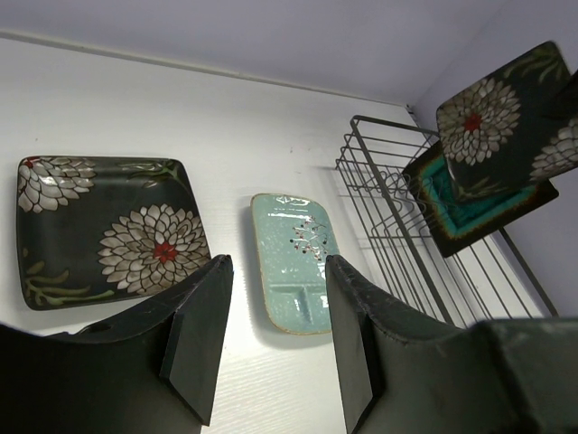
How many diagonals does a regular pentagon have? Five
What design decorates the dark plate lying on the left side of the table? It has large pale flowers with many petals, one showing a red center, on a dark background.
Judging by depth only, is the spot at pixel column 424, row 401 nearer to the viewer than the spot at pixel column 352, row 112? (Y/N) Y
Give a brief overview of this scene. A white table holds a dark floral plate on the left and a pale mint oblong dish in the middle. On the right is a wire rack with a dark-rimmed teal plate in it, and another floral plate is tilted in front of it. Two black gripper fingers reach in from the bottom.
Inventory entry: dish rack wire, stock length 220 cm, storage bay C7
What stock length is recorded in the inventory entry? 220 cm
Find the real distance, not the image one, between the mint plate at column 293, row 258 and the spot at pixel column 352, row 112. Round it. They're about 47 cm apart.
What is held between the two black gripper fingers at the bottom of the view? Nothing
